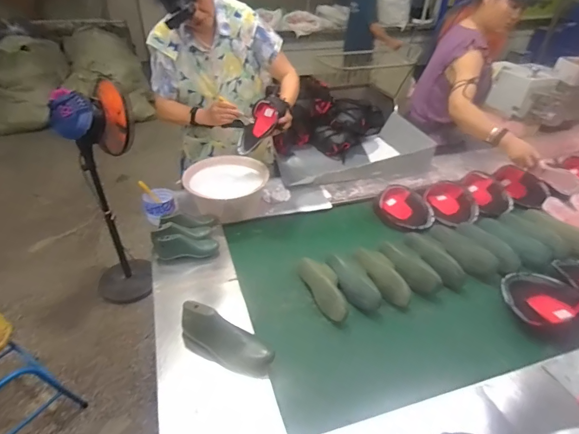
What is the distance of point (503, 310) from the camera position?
101.7 cm

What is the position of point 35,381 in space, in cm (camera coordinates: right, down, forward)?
(-111.4, 72.3, 151.7)

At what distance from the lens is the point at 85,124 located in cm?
144.4

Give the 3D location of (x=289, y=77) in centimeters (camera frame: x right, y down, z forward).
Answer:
(-0.2, -53.0, 140.8)

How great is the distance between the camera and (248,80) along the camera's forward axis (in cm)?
140.5

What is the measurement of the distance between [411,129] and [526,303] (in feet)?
3.271

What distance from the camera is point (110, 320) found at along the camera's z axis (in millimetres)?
1812

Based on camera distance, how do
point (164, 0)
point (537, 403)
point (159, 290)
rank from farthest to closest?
point (164, 0)
point (159, 290)
point (537, 403)

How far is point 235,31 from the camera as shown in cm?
131.4

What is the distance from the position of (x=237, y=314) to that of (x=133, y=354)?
3.292 feet

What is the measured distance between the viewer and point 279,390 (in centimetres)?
79.2

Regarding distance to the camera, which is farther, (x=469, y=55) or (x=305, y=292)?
(x=469, y=55)

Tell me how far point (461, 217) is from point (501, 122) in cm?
89.4

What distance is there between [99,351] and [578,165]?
7.807 ft

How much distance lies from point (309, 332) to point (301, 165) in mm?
920

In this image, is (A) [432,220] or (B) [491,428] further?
(A) [432,220]

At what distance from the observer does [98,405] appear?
1.456 m

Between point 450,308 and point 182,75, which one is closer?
point 450,308

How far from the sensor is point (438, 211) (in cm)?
140.6

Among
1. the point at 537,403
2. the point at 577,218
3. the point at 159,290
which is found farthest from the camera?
the point at 577,218

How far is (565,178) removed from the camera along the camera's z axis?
1324 mm

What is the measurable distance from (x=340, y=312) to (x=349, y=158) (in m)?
0.972

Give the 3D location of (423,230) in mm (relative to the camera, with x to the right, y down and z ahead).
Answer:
(472, 50, 1304)
